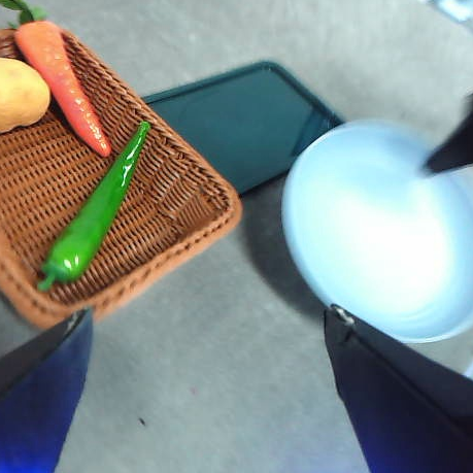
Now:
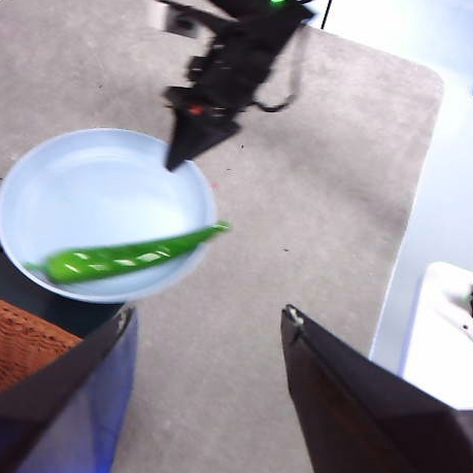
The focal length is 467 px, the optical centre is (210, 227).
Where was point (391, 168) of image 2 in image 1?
out of view
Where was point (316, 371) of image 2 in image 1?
on the gripper
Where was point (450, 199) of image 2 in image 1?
out of view
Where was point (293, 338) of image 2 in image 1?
on the gripper
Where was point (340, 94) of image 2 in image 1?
out of view
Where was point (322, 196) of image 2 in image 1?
out of view
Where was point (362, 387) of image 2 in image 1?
on the gripper
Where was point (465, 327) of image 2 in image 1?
out of view
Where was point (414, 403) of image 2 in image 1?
on the gripper
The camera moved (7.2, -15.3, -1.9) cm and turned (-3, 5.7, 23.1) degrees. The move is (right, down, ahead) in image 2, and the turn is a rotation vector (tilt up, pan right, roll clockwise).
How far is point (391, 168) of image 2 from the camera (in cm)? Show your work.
In image 1: out of view, so can't triangulate
Estimated depth ≈ 68.2 cm
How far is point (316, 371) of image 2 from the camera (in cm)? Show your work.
In image 1: it moves with the camera, so can't triangulate
Estimated depth ≈ 10.0 cm
